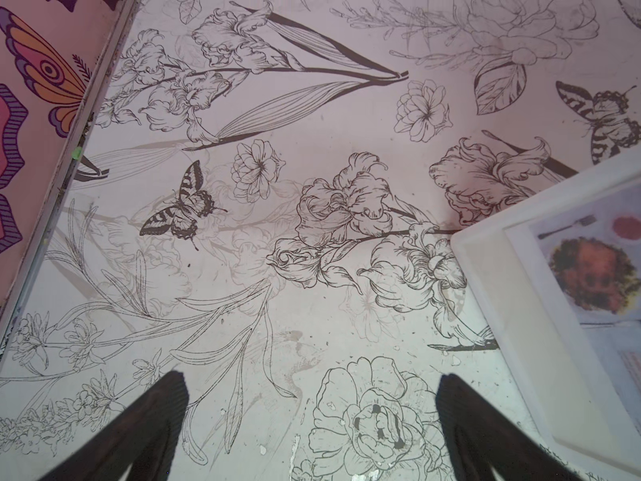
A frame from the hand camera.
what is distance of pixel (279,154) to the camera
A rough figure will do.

28 centimeters.

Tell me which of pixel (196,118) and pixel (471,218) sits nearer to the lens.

Pixel (471,218).

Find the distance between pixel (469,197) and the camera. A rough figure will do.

25 centimeters.

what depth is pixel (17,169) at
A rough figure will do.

30 centimeters.

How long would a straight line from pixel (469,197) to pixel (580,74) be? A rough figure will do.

16 centimeters.

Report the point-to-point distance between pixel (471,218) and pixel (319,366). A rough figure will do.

19 centimeters.

